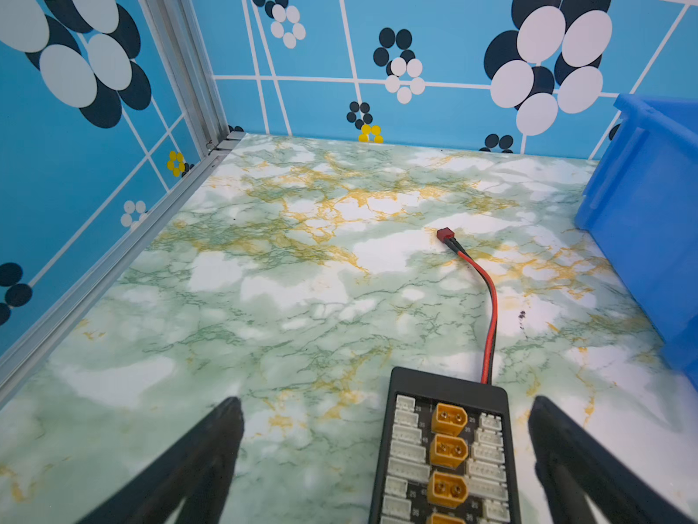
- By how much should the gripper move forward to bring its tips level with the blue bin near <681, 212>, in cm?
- Approximately 12.9 centimeters.
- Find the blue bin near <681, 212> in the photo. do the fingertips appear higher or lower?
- Lower.
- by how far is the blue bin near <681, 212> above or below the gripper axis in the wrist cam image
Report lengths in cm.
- 1.7 centimeters up.
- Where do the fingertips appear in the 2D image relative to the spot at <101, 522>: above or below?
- Above.
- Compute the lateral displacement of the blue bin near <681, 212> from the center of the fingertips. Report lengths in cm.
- 21.2 centimeters to the right.
